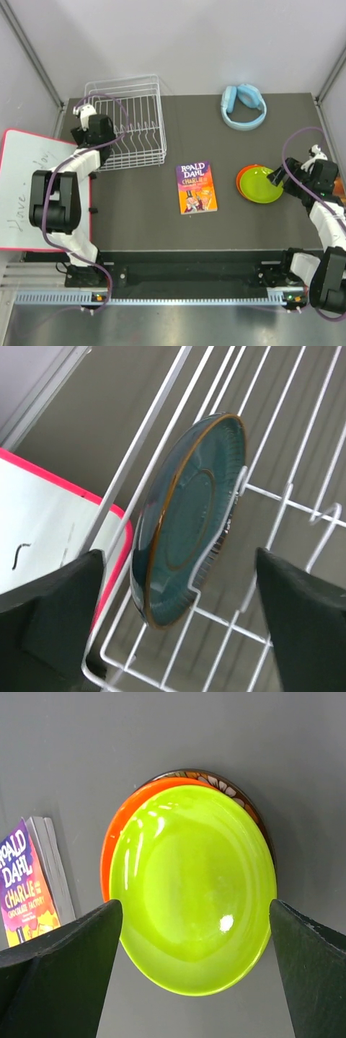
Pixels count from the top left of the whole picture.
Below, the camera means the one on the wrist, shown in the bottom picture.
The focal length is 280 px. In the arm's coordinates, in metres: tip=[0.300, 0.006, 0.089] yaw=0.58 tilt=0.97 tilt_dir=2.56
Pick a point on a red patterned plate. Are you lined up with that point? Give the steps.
Red patterned plate: at (220, 780)
Spot straight below the gripper: (233, 896)
Error right in the picture ≈ -0.011 m
Error up in the picture ≈ 0.081 m
Picture right, in the arm's axes = (cos(yaw), sin(yaw)) = (cos(0.58), sin(0.58)) = (0.836, 0.548)
Picture up, in the arm's axes = (-sin(yaw), cos(yaw)) = (-0.548, 0.836)
Move = error right * picture right + error up * picture up = -0.011 * (0.836, 0.548) + 0.081 * (-0.548, 0.836) = (-0.054, 0.062) m
New position = tip + move = (0.300, 0.006) + (-0.054, 0.062) = (0.246, 0.068) m
Length of the move = sqrt((-0.054)^2 + 0.062^2) = 0.082 m
Lined up (within 0.02 m)? 0.082 >= 0.02, so no
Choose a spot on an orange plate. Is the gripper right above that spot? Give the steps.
Orange plate: at (108, 849)
Spot straight below the gripper: (233, 896)
Error right in the picture ≈ -0.118 m
Error up in the picture ≈ 0.035 m
Picture right, in the arm's axes = (cos(yaw), sin(yaw)) = (cos(0.58), sin(0.58)) = (0.836, 0.548)
Picture up, in the arm's axes = (-sin(yaw), cos(yaw)) = (-0.548, 0.836)
Move = error right * picture right + error up * picture up = -0.118 * (0.836, 0.548) + 0.035 * (-0.548, 0.836) = (-0.118, -0.035) m
New position = tip + move = (0.300, 0.006) + (-0.118, -0.035) = (0.182, -0.029) m
Length of the move = sqrt((-0.118)^2 + (-0.035)^2) = 0.123 m
Lined up (within 0.02 m)? 0.123 >= 0.02, so no
